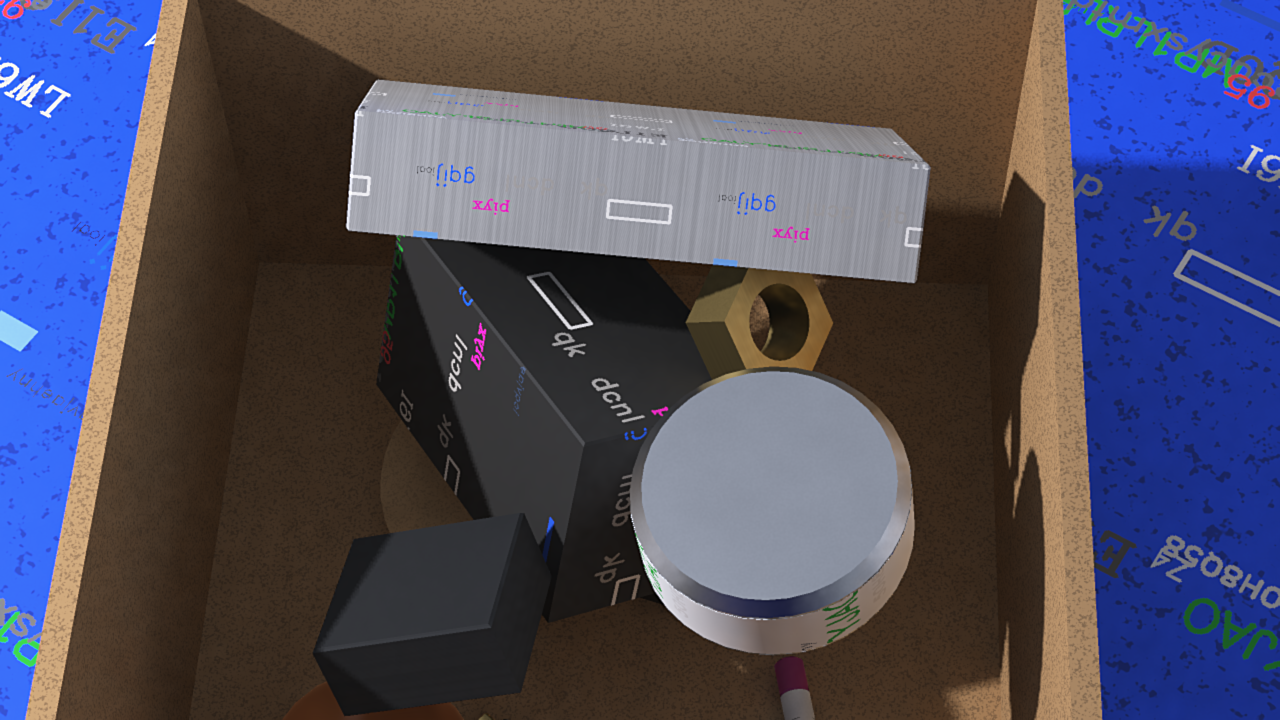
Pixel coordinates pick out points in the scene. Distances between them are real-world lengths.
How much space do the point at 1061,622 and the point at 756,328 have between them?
0.270m

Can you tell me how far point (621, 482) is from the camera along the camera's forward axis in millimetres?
822

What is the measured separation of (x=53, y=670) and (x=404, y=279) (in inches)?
8.30

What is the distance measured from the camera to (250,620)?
931mm

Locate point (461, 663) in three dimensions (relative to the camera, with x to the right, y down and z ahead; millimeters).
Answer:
(-54, 92, 792)

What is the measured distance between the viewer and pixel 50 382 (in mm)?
990

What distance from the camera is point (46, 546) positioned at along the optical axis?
0.951 meters

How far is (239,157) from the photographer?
0.959m

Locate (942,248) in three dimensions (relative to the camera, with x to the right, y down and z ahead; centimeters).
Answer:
(11.5, -4.2, 98.7)

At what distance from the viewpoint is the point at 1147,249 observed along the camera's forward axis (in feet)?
3.337

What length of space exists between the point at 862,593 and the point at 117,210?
0.402 meters

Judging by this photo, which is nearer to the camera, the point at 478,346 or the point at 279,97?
the point at 478,346

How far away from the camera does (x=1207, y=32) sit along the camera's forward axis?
3.532ft

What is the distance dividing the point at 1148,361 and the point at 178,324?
0.367m

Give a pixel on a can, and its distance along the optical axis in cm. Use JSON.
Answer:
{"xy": [773, 510], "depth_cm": 77.5}

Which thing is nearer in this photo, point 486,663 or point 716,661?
point 486,663

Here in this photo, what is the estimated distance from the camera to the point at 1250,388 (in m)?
0.982

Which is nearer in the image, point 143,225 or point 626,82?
point 143,225
